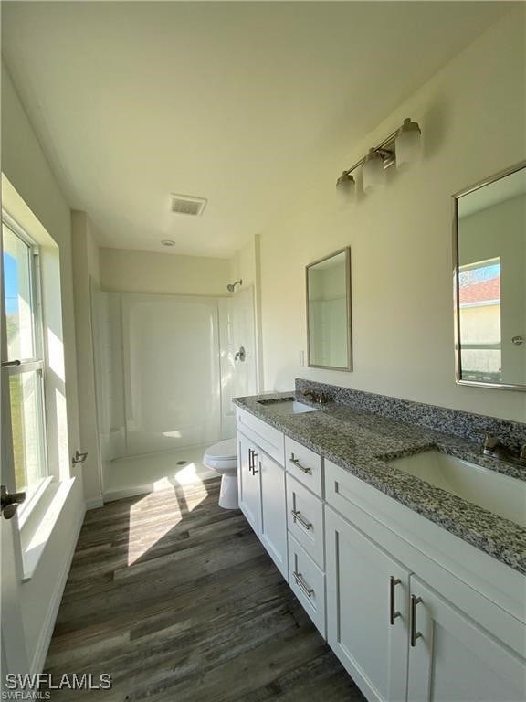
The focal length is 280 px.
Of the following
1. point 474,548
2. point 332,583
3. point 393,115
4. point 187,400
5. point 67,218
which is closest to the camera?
point 474,548

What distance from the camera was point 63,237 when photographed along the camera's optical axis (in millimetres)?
1874

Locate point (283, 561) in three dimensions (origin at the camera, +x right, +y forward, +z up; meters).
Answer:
(0.10, 1.42, -1.06)

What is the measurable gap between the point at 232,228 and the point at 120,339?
169 centimetres

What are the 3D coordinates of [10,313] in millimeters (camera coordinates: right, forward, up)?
(-1167, 1304, 171)

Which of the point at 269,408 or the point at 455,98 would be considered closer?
the point at 455,98

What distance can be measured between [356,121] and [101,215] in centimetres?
193

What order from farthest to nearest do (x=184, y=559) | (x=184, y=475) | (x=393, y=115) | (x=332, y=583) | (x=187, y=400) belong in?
(x=187, y=400), (x=184, y=475), (x=184, y=559), (x=393, y=115), (x=332, y=583)

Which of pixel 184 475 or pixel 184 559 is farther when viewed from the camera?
pixel 184 475

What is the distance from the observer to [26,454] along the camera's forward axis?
1435 mm

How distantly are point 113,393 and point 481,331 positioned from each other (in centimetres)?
316

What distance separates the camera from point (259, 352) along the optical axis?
2688 millimetres

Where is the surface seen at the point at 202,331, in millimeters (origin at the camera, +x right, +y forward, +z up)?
(-736, 3418, 238)

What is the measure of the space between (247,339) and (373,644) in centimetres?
237

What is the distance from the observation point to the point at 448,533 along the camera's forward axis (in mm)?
643

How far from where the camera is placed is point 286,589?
1460 mm

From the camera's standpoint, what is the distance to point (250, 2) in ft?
2.85

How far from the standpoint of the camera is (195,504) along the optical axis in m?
2.25

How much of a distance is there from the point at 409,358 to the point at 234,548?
1.53 metres

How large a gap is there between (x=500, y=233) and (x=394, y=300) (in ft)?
1.53

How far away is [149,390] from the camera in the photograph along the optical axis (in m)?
3.20

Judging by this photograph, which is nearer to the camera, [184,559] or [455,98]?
[455,98]

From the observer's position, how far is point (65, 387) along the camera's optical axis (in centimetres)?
181
